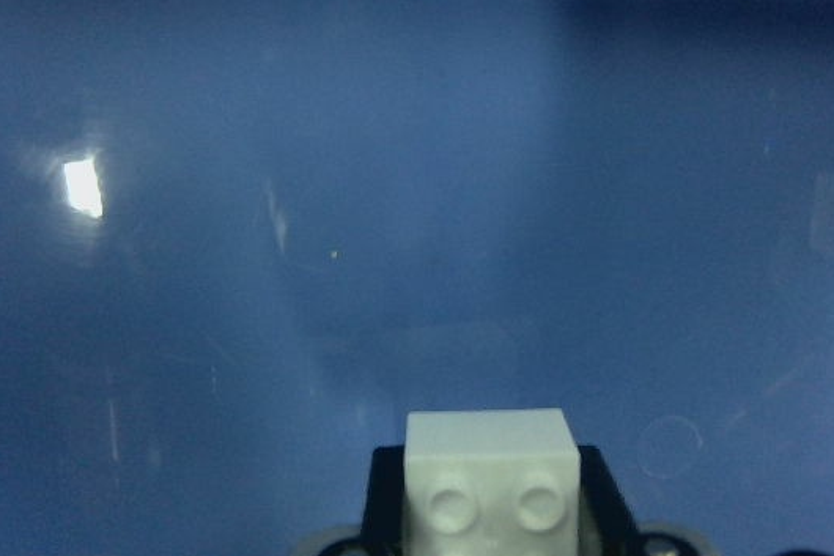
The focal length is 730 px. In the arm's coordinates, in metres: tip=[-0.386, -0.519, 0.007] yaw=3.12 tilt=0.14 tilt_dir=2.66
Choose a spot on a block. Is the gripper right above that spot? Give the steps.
Block: pixel (491, 474)
Where the gripper would land: (484, 491)
Error right in the image ≈ -0.003 m
Error up in the image ≈ 0.017 m
Image right, in the arm's axes = (cos(yaw), sin(yaw)) = (cos(3.12), sin(3.12)) = (-1.000, 0.022)
Image up, in the arm's axes = (-sin(yaw), cos(yaw)) = (-0.022, -1.000)
Move = error right × image right + error up × image up = -0.003 × (-1.000, 0.022) + 0.017 × (-0.022, -1.000) = (0.003, -0.017) m
Target = tip + move = (-0.386, -0.519) + (0.003, -0.017) = (-0.383, -0.536) m
Length of the move = √(0.003² + (-0.017)²) = 0.017 m
Lined up (within 0.02 m)? 0.017 < 0.02, so yes
